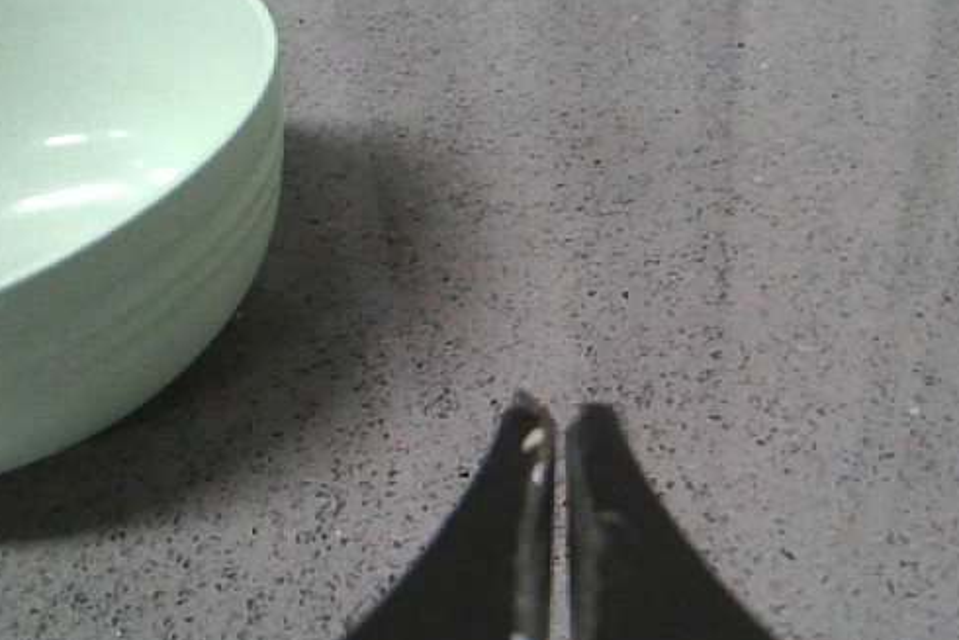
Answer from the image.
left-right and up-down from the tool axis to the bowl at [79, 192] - left: 17 cm and down: 5 cm
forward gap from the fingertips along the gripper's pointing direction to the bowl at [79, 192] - 24 cm
